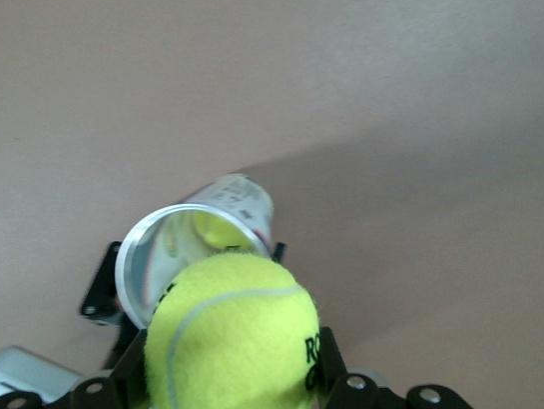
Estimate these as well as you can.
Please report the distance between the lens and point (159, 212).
approx. 18.9 cm
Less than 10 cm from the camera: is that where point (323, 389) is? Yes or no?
no
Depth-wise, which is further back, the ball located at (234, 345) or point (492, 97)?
point (492, 97)
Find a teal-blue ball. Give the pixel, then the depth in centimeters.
no teal-blue ball in this image
